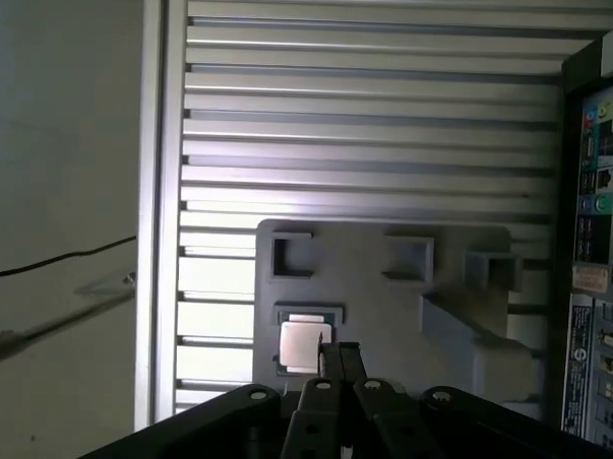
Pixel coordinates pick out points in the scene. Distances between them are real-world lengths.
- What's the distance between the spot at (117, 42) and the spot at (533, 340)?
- 1.282 metres
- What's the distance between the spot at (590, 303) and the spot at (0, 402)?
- 1.539 metres
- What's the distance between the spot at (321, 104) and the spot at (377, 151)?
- 0.063 metres
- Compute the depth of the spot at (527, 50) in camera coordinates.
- 0.341 metres
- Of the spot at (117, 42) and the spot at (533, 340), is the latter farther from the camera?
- No
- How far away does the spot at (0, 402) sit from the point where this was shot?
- 1.210 metres
